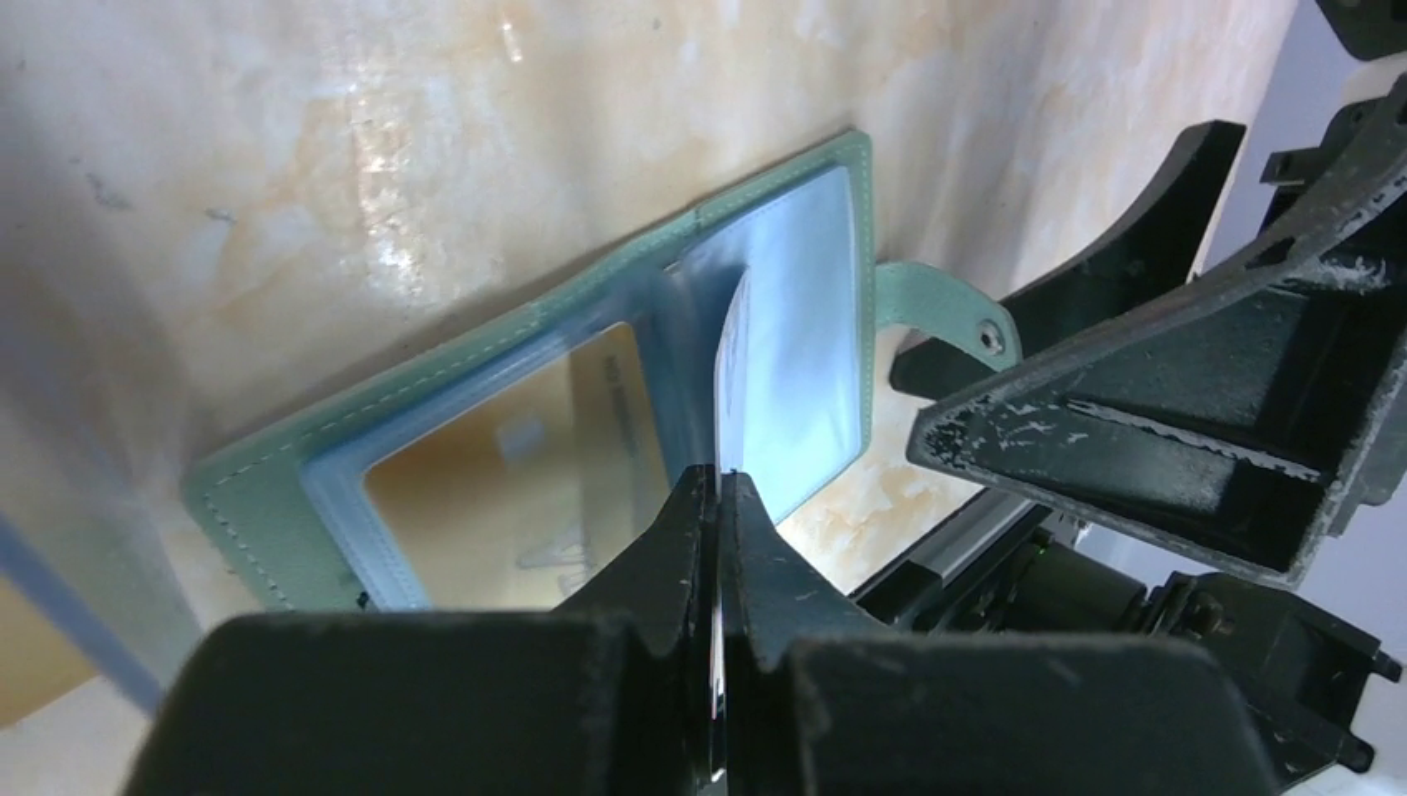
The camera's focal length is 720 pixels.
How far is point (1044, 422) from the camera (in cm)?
15.9
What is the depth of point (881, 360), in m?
0.229
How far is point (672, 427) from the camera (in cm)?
16.6
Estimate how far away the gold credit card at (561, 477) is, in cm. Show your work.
Real size ≈ 5.7 cm
Opposite edges: (412, 564), (653, 424)
Size in the image = sqrt((653 - 412)^2 + (564 - 424)^2) = 279 px
Distance = focal length * real size / size in the image = 720 * 5.7 / 279 = 14.7 cm
